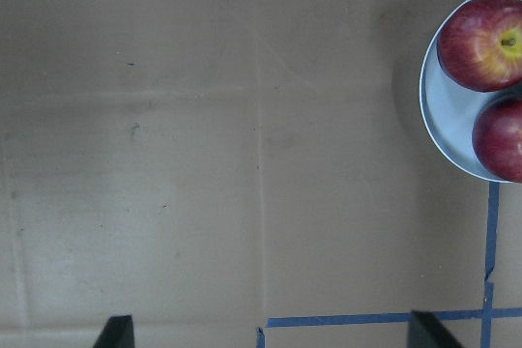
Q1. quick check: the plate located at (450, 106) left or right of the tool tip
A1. Right, as far as I can tell.

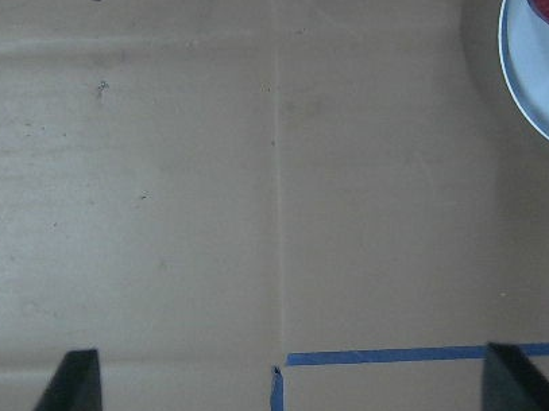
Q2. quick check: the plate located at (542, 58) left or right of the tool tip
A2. Right, as far as I can tell.

